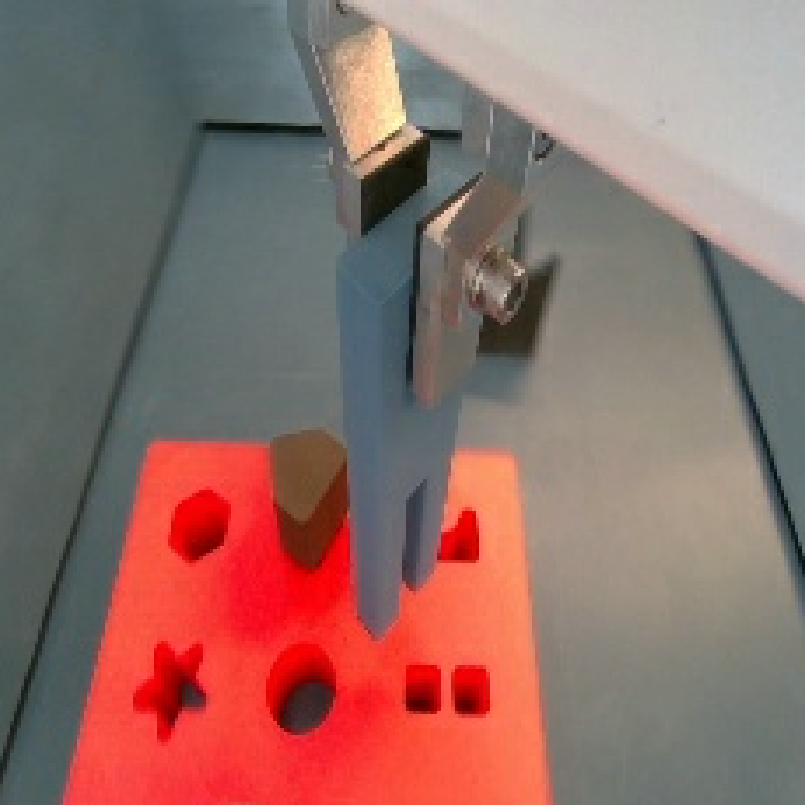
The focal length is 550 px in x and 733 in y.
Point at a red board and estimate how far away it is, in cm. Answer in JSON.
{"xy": [428, 750], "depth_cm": 26.8}
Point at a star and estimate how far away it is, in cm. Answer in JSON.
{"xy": [166, 694], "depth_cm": 29.3}
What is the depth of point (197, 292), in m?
0.47
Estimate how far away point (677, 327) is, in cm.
46.2
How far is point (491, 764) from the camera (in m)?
0.27
